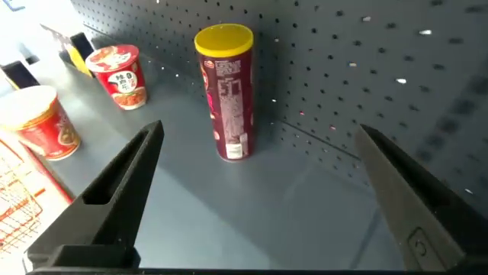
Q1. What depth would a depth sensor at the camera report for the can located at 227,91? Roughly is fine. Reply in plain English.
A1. 33 cm, roughly.

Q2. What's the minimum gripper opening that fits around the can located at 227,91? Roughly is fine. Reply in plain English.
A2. Just about 7 cm.

